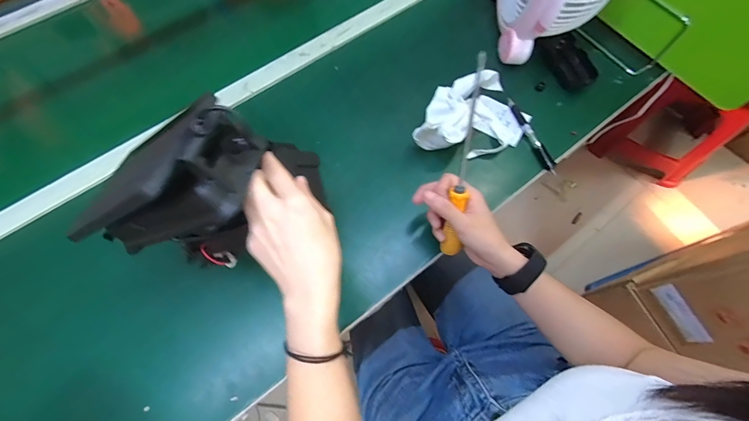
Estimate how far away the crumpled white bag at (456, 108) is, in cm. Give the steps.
Opposite edges: (415, 144), (508, 106)
Actual span across the line of sight ≈ 15.4 cm
Span in pixels = √((508 − 415)² + (144 − 106)²) = 100 px
Focal length ≈ 340 px
Depth = focal length × actual span ÷ span in pixels = 340 × 15.4 ÷ 100 = 52.4 cm
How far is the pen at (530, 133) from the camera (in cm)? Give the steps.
Opposite edges: (507, 99), (554, 174)
Actual span across the line of sight ≈ 13.8 cm
Span in pixels = √((554 − 507)² + (174 − 99)²) = 89 px
Depth = focal length × actual span ÷ span in pixels = 340 × 13.8 ÷ 89 = 52.7 cm
